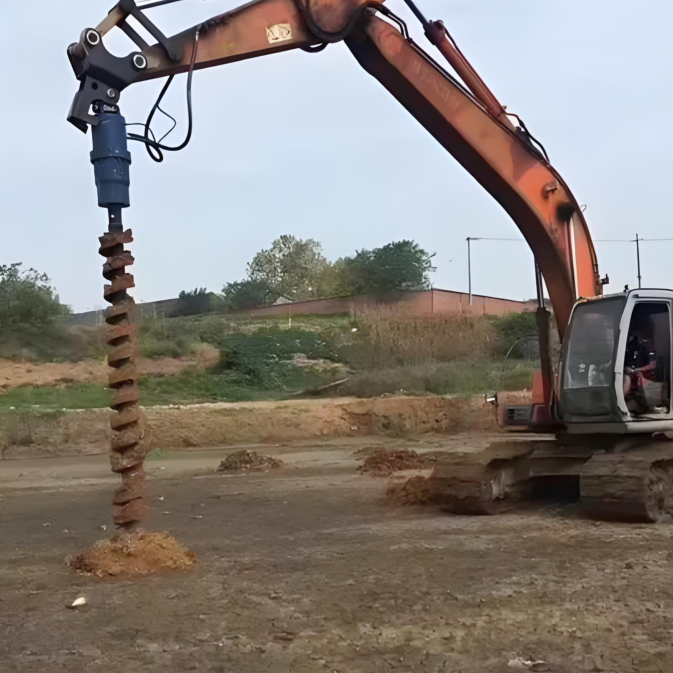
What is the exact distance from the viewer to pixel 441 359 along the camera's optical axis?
91.6 ft

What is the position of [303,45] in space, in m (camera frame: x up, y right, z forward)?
(2.61, -0.30, 7.02)

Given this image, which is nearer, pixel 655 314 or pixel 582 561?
pixel 582 561

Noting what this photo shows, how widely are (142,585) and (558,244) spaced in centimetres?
508

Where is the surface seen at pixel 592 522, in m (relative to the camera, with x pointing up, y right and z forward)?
(-1.68, 2.32, 7.13)

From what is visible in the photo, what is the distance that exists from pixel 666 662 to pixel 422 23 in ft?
19.8

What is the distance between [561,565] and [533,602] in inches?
36.1

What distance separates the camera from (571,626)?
436 cm

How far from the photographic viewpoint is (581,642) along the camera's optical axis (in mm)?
4109

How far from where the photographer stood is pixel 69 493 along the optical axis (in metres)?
10.7

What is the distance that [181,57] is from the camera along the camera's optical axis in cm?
633

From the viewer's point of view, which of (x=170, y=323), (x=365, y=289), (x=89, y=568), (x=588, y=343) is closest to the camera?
(x=89, y=568)

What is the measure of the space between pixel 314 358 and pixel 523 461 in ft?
61.5

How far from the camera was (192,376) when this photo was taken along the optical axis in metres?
23.9

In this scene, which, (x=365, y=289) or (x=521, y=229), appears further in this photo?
(x=365, y=289)

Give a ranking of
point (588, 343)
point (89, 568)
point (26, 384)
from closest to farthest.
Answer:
1. point (89, 568)
2. point (588, 343)
3. point (26, 384)

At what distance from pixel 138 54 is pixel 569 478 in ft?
19.4

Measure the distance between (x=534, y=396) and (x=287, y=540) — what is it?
10.4 feet

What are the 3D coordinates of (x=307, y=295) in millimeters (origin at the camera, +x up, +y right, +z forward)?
(2537, -1797, 48820)

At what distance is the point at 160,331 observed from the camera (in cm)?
2634

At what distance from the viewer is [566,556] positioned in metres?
5.86

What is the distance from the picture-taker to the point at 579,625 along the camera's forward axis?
172 inches

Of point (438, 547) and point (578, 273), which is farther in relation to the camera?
point (578, 273)
